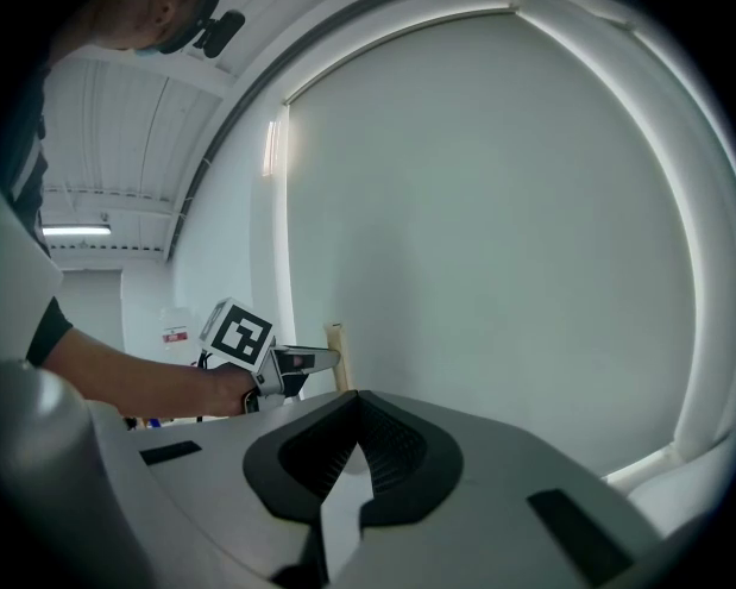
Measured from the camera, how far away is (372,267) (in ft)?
1.69

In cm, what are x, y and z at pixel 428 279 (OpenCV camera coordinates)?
(15.4, -4.0, 44.4)

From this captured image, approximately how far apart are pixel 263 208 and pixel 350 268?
473mm

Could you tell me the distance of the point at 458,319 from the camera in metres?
0.41

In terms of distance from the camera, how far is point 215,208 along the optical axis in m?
0.88

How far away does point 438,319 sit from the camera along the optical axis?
432mm

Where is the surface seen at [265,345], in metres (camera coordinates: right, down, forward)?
(-0.117, 0.058, 0.185)

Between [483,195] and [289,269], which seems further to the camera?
[289,269]

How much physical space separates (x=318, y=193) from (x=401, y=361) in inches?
25.57

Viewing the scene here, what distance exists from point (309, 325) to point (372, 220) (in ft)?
1.37

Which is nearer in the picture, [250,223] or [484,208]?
[484,208]

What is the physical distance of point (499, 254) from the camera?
36.6 centimetres

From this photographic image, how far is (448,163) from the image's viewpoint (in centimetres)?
41.2

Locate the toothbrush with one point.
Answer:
[341, 375]

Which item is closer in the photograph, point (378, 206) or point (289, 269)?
point (378, 206)

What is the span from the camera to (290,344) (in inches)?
25.84

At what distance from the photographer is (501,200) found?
1.176 feet

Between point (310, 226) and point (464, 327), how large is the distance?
23.64 inches
